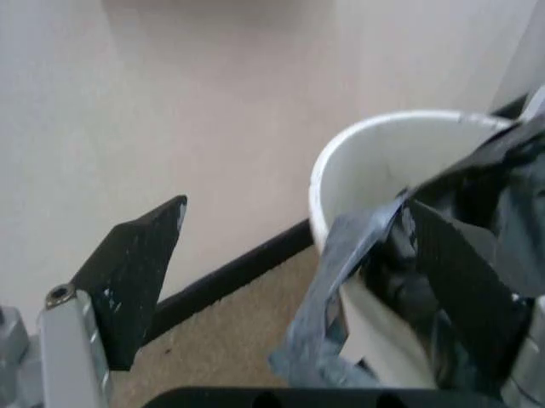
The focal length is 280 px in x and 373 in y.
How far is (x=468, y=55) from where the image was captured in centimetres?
62.4

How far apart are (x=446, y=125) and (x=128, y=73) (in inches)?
14.66

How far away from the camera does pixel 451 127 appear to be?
1.048 feet

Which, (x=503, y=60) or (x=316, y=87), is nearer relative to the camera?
(x=316, y=87)

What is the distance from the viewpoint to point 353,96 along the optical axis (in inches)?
19.61

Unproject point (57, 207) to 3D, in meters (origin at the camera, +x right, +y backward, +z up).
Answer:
(-0.256, -0.328, -0.002)

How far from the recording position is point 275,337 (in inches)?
18.23

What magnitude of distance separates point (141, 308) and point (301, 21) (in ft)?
1.273

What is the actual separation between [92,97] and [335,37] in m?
0.346

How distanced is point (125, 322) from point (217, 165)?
343 millimetres

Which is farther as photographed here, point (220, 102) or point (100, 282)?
point (220, 102)

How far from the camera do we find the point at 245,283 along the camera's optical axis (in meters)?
0.533

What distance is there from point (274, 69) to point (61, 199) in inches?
11.95

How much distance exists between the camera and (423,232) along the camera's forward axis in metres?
0.108

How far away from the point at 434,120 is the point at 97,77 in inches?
15.19

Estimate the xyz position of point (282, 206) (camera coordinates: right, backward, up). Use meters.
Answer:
(0.023, -0.516, -0.001)

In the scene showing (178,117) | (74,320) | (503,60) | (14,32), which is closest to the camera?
(74,320)

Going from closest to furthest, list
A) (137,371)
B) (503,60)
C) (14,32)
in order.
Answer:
(14,32) → (137,371) → (503,60)

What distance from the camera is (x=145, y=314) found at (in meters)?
0.092

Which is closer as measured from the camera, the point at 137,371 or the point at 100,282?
the point at 100,282

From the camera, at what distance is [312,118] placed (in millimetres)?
471

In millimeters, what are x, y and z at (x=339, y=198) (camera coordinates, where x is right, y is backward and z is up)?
(78, -310, 6)

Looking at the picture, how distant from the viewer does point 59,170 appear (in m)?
0.314
